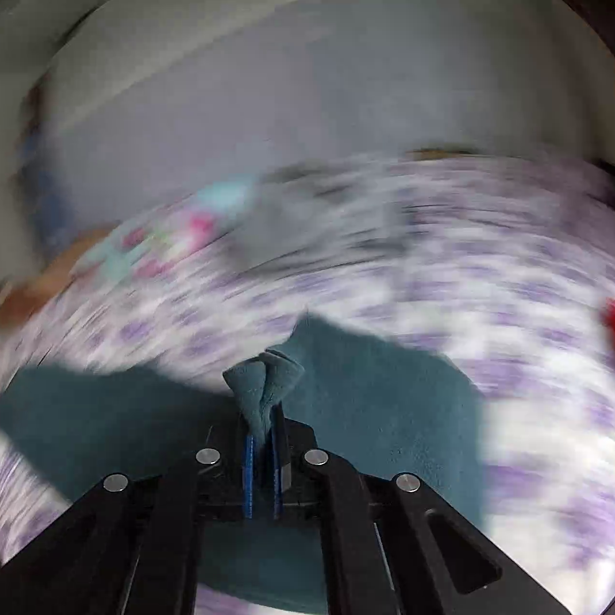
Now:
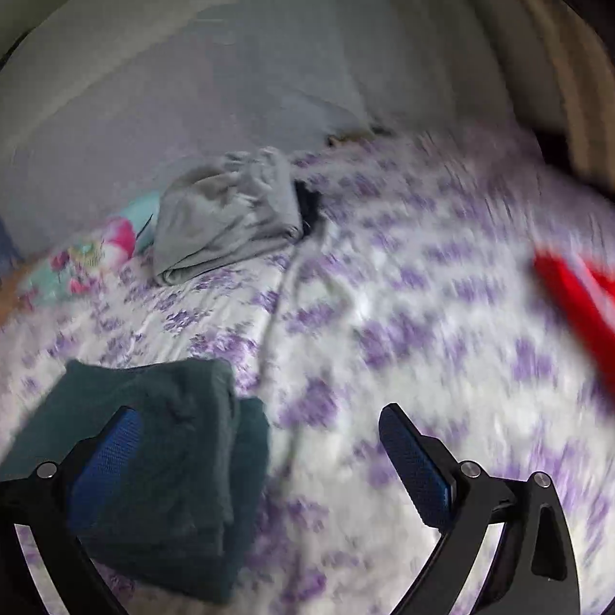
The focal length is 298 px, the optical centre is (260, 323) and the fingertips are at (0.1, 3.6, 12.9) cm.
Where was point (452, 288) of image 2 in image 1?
[539, 329]
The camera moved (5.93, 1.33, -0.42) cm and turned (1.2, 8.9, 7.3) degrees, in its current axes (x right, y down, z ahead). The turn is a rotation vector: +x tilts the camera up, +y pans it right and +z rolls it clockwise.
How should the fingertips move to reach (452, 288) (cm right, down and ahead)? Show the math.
Match in image 1: (539, 329)
Lens distortion: too large to triangulate
Estimated depth ≈ 23.1 cm
Right of the camera ≈ 17.7 cm
Down from the camera ≈ -3.3 cm
From the fingertips = (right, down, depth) - fingertips = (17.7, -3.3, 23.1) - (0.1, 3.6, 12.9) = (17.6, -6.9, 10.2) cm
Between the fingers? no
